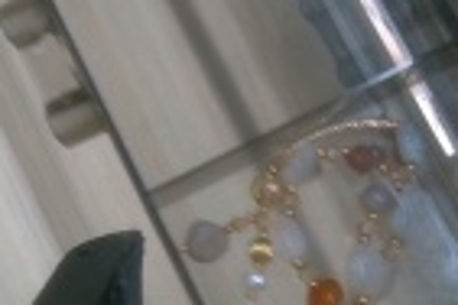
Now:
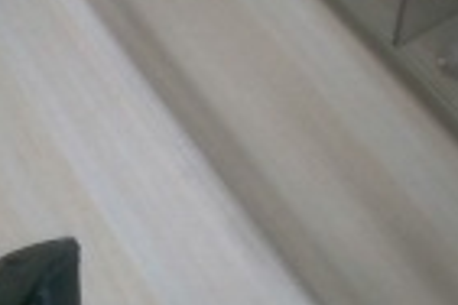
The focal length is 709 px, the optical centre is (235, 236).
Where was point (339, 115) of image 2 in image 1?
[169, 161]
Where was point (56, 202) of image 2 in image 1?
out of view
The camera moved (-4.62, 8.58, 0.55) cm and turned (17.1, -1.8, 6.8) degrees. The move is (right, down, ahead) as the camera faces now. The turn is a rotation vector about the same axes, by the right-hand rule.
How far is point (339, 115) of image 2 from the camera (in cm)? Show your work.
In image 1: (169, 161)
Lens distortion: small
Without the rotation = (169, 161) rotated by (-17.1, 1.8, -6.8) degrees = (195, 381)
Shift in y = 381 - 115 = 266 px
Pixels from centre = 381 - 236 = 145 px
Depth = (focal length * move down - pixels from centre * move ahead) / shift = (709 * 8.58 - 145 * 0.55) / 266 = (6083.22 - 79.75) / 266 = 6003.47 / 266 = 22.6 cm
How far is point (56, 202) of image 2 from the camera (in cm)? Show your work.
In image 1: out of view, so can't triangulate
Estimated depth ≈ 21.1 cm
